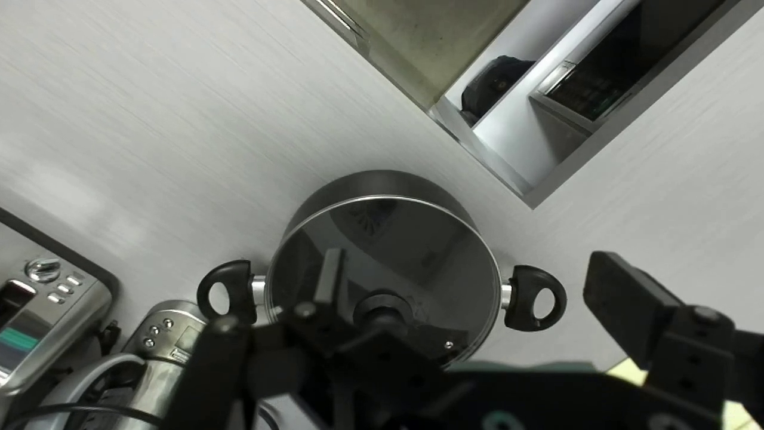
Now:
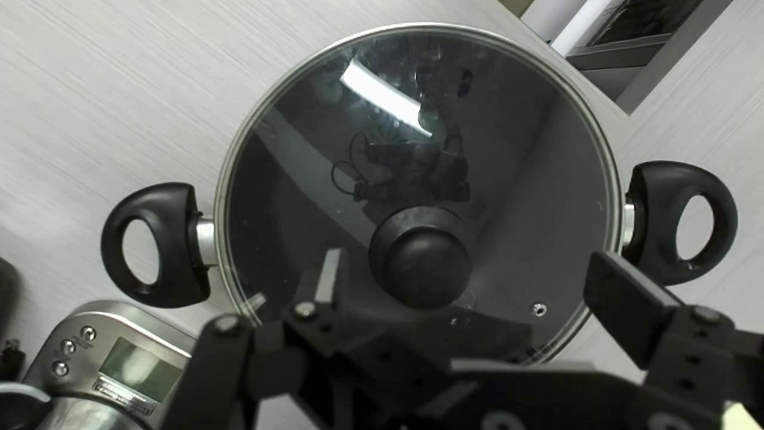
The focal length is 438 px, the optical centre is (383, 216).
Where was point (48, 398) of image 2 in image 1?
[143, 361]
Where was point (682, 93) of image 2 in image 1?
[569, 197]
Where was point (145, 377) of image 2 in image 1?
hidden
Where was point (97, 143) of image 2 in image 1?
[176, 206]
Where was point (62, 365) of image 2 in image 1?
[150, 341]
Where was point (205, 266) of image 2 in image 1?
[255, 305]
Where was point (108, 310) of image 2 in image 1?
[180, 308]
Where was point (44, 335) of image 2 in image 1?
[136, 321]
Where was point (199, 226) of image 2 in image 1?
[254, 282]
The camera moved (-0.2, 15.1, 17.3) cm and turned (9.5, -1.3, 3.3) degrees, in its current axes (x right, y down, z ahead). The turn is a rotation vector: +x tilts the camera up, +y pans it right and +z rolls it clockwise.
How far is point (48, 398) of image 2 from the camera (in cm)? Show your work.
In image 1: (143, 361)
Lens distortion: small
Corrected for the turn = (143, 361) rotated by (-9.5, 1.3, -3.3) degrees = (150, 459)
Shift in x = 150 - 48 = 102 px
Pixels from centre = 150 - 383 = -233 px
Depth = (focal length * move right - pixels from centre * move ahead) / shift = (438 * (-0.2) - (-233) * 17.3) / 102 = (-87.6 - (-4030.9)) / 102 = 3943.3 / 102 = 38.7 cm
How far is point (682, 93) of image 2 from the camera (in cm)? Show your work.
In image 1: (569, 197)
Lens distortion: small
Corrected for the turn = (569, 197) rotated by (-9.5, 1.3, -3.3) degrees = (582, 259)
Shift in y = 259 - 93 = 166 px
Pixels from centre = 259 - 216 = 43 px
Depth = (focal length * move down - pixels from centre * move ahead) / shift = (438 * 15.1 - 43 * 17.3) / 166 = (6613.8 - 743.9) / 166 = 5869.9 / 166 = 35.4 cm
